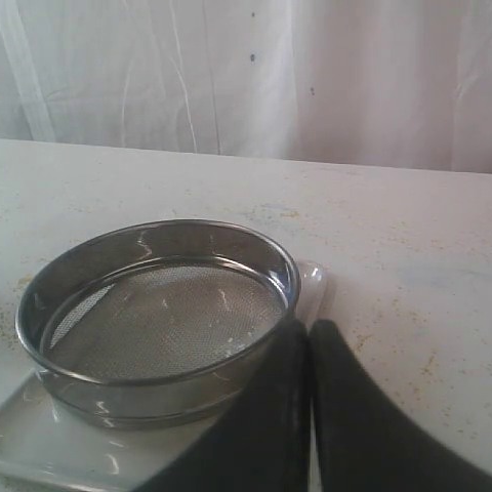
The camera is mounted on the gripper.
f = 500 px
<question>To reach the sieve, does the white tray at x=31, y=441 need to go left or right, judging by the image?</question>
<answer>Right</answer>
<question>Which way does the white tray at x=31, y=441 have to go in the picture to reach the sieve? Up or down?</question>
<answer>Up</answer>
